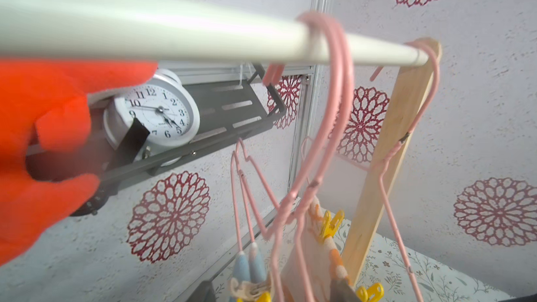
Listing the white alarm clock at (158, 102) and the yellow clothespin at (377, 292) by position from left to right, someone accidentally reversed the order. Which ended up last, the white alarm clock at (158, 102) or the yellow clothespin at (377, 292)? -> The white alarm clock
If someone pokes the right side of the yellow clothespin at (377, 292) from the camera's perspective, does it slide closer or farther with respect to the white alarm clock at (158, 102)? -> Closer
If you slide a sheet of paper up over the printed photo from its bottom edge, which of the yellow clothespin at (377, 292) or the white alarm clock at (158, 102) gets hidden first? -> The yellow clothespin
